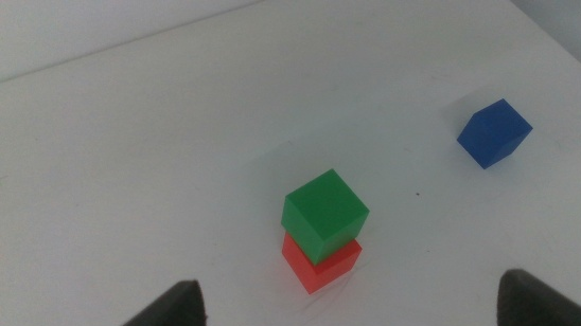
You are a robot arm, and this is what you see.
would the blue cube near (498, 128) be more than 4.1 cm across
yes
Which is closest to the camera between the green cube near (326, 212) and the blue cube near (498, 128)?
the green cube
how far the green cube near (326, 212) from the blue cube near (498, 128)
about 0.262 m
